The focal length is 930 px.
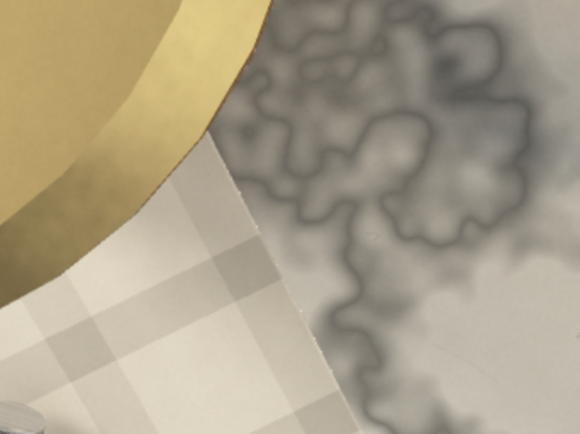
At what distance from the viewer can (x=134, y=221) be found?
172mm

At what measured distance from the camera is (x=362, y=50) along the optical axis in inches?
6.64

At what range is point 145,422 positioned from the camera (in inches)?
7.03

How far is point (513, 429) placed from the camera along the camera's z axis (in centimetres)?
18.2

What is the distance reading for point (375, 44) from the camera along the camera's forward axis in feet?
0.55

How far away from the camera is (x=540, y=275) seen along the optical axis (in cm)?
17.7

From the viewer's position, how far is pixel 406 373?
0.589 feet

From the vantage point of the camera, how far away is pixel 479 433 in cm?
18.2

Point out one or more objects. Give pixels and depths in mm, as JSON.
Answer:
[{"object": "can", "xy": [21, 60], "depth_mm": 47}]
